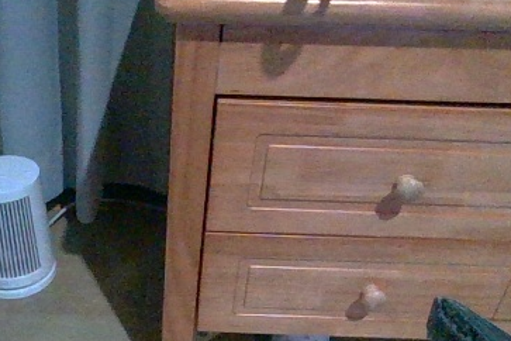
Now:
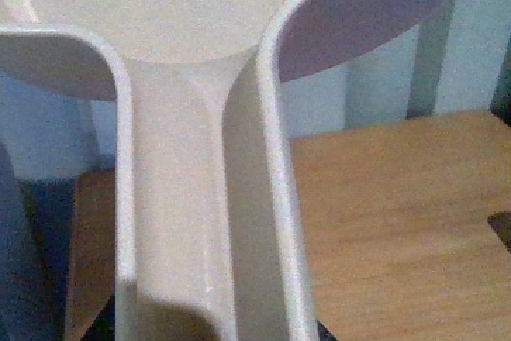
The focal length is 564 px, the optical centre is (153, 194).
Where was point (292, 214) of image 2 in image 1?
out of view
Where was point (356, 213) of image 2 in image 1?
hidden
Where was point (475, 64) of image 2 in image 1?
out of view
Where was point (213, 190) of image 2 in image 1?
out of view
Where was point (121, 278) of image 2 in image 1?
moved
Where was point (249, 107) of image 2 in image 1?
out of view
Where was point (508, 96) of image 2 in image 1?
out of view
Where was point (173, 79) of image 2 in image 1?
out of view
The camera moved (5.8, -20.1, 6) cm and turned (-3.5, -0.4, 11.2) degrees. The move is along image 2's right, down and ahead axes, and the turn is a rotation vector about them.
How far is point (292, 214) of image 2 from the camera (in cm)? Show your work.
In image 1: out of view, so can't triangulate
Depth ≈ 8.1 cm
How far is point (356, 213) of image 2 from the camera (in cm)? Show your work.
In image 1: hidden, so can't triangulate
Depth ≈ 53.9 cm
